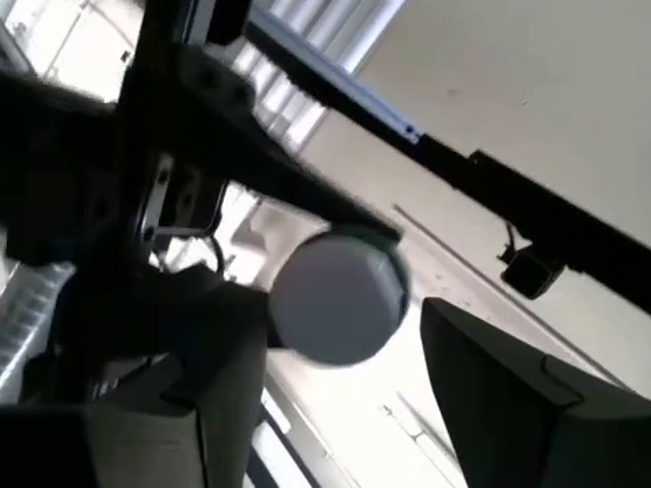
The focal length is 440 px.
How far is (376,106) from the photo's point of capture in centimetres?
61.5

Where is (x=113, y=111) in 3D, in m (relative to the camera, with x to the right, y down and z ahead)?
(-0.065, -0.041, 0.132)

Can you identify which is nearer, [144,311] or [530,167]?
[144,311]

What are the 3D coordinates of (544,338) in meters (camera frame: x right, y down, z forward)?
(0.921, 0.396, 1.888)

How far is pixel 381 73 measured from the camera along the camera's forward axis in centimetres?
254.8

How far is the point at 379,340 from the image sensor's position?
0.09m

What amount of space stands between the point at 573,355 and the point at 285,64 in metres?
1.76

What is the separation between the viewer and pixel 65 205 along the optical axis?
0.13m

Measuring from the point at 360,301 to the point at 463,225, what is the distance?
6.834 ft

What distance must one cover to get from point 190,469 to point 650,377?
6.846ft

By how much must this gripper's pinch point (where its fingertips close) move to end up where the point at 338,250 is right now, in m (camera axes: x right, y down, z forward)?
(-0.004, -0.016, -0.016)

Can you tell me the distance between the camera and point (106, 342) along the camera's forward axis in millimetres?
130

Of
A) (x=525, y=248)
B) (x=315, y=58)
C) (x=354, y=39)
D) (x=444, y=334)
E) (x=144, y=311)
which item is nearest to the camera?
(x=444, y=334)

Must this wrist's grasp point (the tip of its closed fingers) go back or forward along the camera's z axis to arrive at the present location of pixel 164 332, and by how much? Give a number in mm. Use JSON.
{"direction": "forward", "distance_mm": 21}

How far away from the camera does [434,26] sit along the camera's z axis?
235.7 cm

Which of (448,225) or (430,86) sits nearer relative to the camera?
(448,225)

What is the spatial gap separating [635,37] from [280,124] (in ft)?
5.33

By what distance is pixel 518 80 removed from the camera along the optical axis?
2123 mm

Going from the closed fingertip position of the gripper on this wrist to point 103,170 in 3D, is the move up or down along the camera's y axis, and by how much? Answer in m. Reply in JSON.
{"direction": "up", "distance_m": 0.040}

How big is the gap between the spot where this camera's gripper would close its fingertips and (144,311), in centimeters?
6.3

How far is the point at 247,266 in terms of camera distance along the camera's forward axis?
2.60m

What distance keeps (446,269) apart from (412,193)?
41.8cm

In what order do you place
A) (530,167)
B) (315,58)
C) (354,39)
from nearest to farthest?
(315,58) < (530,167) < (354,39)

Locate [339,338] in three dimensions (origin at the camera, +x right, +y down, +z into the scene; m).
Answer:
(0.003, 0.020, 0.094)

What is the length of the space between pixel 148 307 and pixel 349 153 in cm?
241.9

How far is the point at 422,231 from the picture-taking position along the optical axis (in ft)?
7.26

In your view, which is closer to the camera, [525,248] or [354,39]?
[525,248]
